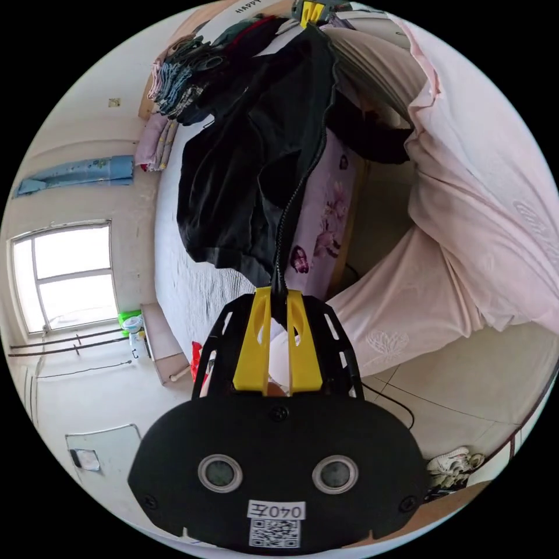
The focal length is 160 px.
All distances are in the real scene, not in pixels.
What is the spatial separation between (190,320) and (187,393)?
1107 mm

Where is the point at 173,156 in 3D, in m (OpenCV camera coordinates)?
(-0.952, -1.110, 0.964)

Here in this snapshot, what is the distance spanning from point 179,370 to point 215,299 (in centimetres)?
144.9

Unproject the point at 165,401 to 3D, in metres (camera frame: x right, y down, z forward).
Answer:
(-1.141, 1.129, 1.090)

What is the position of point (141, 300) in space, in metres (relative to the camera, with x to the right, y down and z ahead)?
(-2.015, 0.226, 1.817)

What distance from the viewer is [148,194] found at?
1.419m

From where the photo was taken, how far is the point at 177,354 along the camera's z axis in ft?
4.222

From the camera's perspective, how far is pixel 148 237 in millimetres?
1625

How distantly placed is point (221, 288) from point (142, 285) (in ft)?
7.232

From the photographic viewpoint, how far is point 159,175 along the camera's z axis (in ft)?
4.612

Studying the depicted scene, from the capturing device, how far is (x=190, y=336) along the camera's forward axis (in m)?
0.819

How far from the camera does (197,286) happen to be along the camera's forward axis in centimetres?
60.1

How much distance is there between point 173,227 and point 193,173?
0.584 meters

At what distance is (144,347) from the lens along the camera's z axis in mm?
1413

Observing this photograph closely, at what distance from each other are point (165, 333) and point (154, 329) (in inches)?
7.74

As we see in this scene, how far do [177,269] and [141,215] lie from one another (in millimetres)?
1502

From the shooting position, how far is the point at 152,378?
4.046ft

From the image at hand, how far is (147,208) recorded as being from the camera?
1481mm
